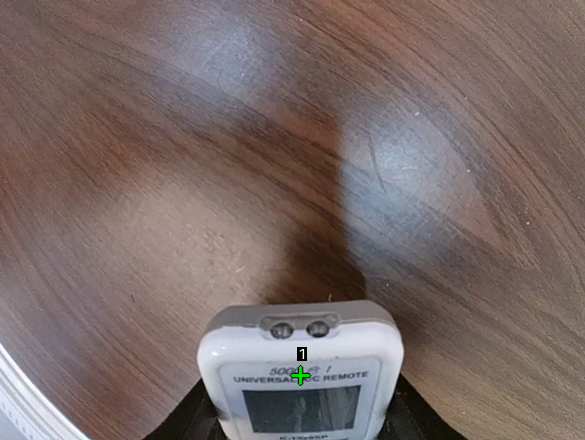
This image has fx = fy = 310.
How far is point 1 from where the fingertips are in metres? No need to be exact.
Approximately 0.03 m
